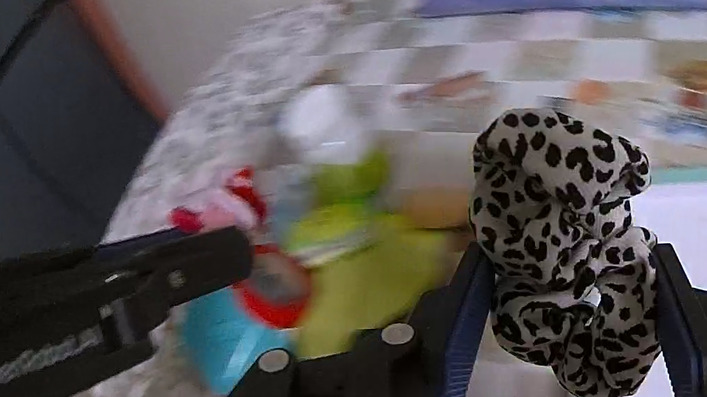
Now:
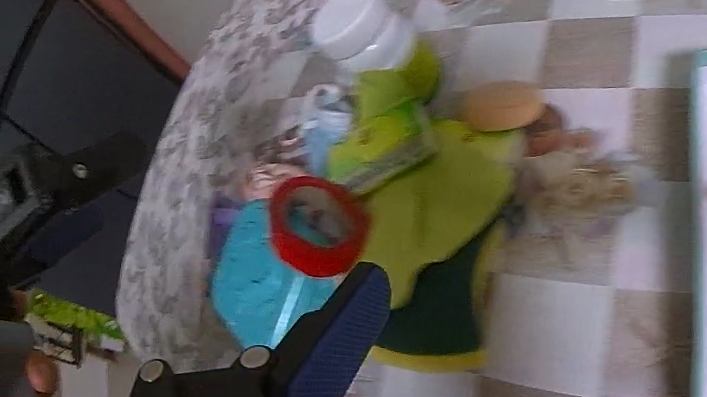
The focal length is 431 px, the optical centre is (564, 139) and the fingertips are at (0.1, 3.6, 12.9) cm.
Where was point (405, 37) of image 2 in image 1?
[364, 134]
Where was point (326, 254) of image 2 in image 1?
[279, 309]
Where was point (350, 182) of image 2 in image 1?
[305, 254]
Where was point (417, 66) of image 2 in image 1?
[370, 163]
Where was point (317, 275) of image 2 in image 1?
[270, 325]
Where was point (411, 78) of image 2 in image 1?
[364, 174]
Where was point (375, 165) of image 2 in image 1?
[328, 244]
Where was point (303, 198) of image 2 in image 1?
[265, 261]
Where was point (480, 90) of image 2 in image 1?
[421, 190]
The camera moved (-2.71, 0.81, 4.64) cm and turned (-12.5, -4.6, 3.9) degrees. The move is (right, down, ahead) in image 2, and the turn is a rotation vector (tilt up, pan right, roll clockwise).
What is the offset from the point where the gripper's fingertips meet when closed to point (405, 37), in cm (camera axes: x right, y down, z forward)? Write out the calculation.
Same point in image 1: (364, 134)
Lens distortion: too large to triangulate
Estimated depth ~ 24.8 cm
Right of the camera ~ -9.8 cm
Down from the camera ~ -6.3 cm
From the fingertips = (right, down, depth) - fingertips = (-9.8, -6.3, 24.8) - (0.1, 3.6, 12.9) = (-9.9, -9.9, 11.9) cm
Is that point where the fingertips would close? no
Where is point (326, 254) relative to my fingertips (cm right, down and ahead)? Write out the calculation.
Same point in image 1: (279, 309)
Lens distortion: too large to triangulate
Estimated depth ~ 17.3 cm
Right of the camera ~ -11.0 cm
Down from the camera ~ 5.3 cm
From the fingertips = (right, down, depth) - fingertips = (-11.0, 5.3, 17.3) - (0.1, 3.6, 12.9) = (-11.1, 1.7, 4.4) cm
Is that point where the fingertips would close? no
